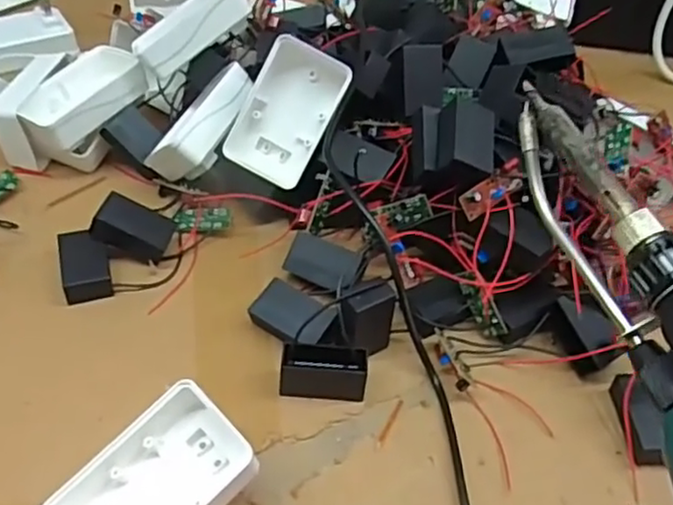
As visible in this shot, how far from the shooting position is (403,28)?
48.8 centimetres

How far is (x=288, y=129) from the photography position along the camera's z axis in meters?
0.47

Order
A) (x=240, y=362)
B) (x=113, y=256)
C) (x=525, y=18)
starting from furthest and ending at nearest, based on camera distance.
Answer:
(x=525, y=18), (x=113, y=256), (x=240, y=362)

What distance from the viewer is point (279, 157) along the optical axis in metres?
0.47

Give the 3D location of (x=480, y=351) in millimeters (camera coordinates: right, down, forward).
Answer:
(88, 60, 408)

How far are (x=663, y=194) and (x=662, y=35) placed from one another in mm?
235

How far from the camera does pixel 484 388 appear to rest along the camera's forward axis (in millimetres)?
394

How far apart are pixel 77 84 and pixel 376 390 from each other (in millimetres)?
322

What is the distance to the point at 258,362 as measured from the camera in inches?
15.49

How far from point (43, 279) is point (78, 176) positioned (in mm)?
108

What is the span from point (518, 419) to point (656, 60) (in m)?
0.46

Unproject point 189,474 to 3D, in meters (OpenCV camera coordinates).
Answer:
(-0.071, 0.108, 0.325)

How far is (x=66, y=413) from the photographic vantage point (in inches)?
14.20

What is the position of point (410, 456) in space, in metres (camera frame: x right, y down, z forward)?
(0.040, 0.110, 0.360)

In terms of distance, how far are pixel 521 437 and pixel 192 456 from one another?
17.8 cm

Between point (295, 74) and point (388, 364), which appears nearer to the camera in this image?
point (388, 364)

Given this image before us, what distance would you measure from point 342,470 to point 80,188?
28.9 cm

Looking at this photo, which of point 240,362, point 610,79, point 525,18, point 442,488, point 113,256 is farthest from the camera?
point 610,79

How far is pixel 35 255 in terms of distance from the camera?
0.44 m

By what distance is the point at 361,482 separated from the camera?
1.140 feet

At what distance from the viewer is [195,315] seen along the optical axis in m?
0.41

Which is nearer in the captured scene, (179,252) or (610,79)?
(179,252)

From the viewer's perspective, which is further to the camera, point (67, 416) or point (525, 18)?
point (525, 18)
